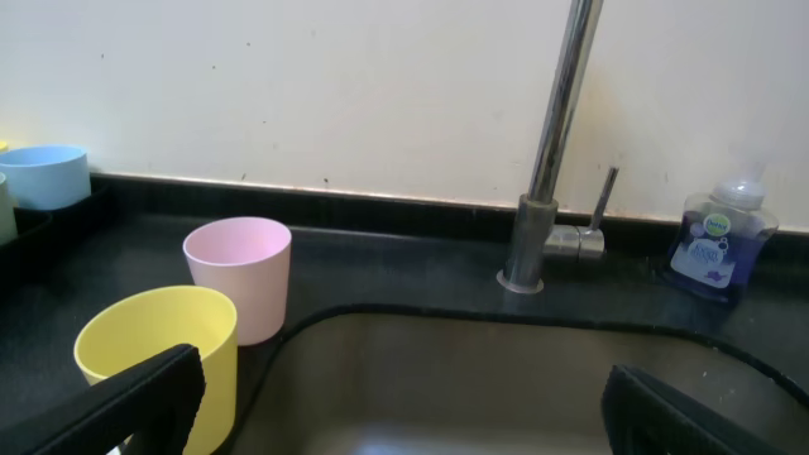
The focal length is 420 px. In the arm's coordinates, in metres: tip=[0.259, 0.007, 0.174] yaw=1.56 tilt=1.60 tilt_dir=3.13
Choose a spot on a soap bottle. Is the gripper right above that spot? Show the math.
Soap bottle: at (716, 240)
Spot straight below the gripper: below the image
Error right in the image ≈ 0.304 m
Error up in the image ≈ 0.287 m
Image right, in the arm's axes = (cos(yaw), sin(yaw)) = (cos(1.56), sin(1.56)) = (0.011, 1.000)
Image up, in the arm's axes = (-sin(yaw), cos(yaw)) = (-1.000, 0.011)
Move = error right × image right + error up × image up = 0.304 × (0.011, 1.000) + 0.287 × (-1.000, 0.011) = (-0.284, 0.307) m
New position = tip + move = (0.259, 0.007) + (-0.284, 0.307) = (-0.025, 0.314) m
Length of the move = √((-0.284)² + 0.307²) = 0.418 m
Lined up (within 0.02 m)? 0.418 ≥ 0.02, so no
